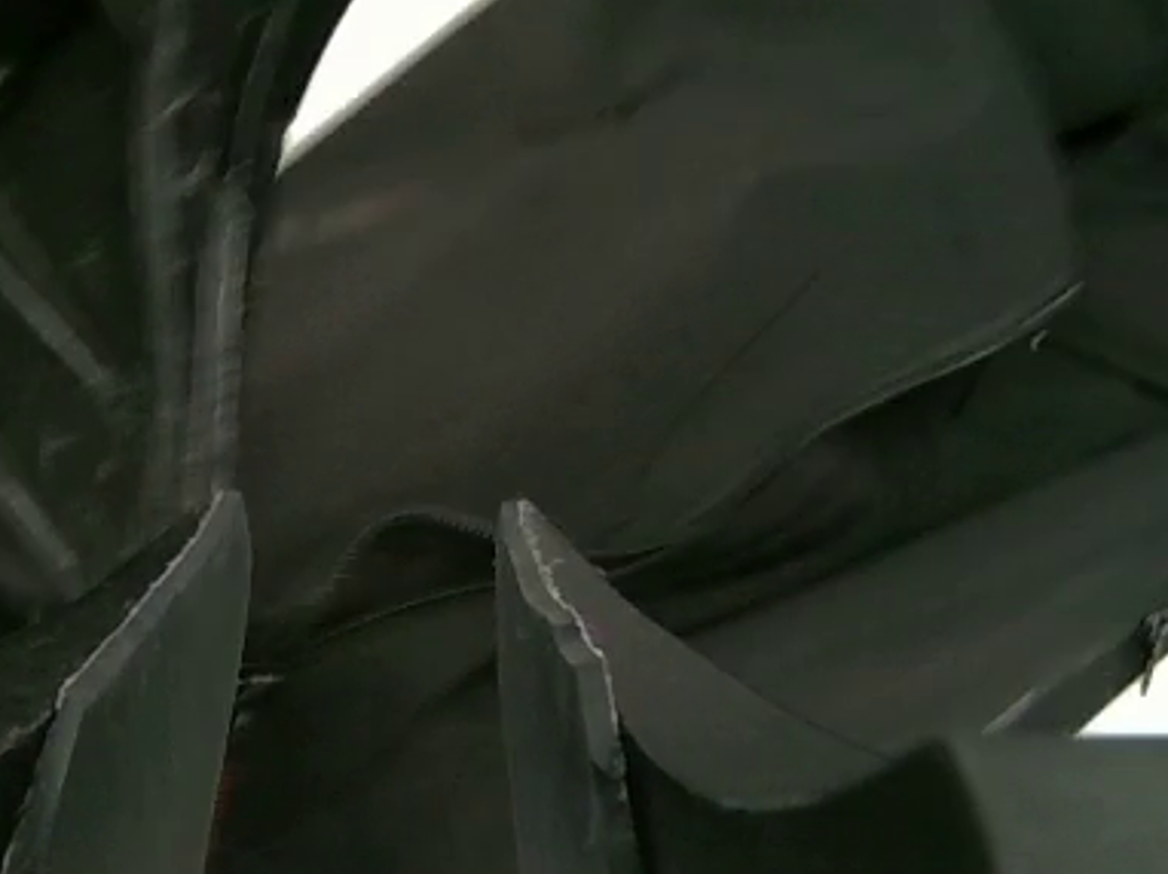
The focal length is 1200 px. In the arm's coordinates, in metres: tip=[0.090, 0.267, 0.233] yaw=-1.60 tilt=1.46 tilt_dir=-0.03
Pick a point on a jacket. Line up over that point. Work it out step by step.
Jacket: pixel (726, 227)
Where the gripper would land: (358, 853)
Error right in the picture ≈ 0.107 m
Error up in the picture ≈ 0.178 m
Picture right, in the arm's axes = (cos(yaw), sin(yaw)) = (cos(-1.60), sin(-1.60)) = (-0.029, -1.000)
Picture up, in the arm's axes = (-sin(yaw), cos(yaw)) = (1.000, -0.029)
Move = error right · picture right + error up · picture up = 0.107 · (-0.029, -1.000) + 0.178 · (1.000, -0.029) = (0.175, -0.112) m
Target = tip + move = (0.090, 0.267) + (0.175, -0.112) = (0.265, 0.155) m
Length of the move = √(0.175² + (-0.112)²) = 0.208 m
Lined up before the move (within 0.02 m)? 0.208 ≥ 0.02, so no
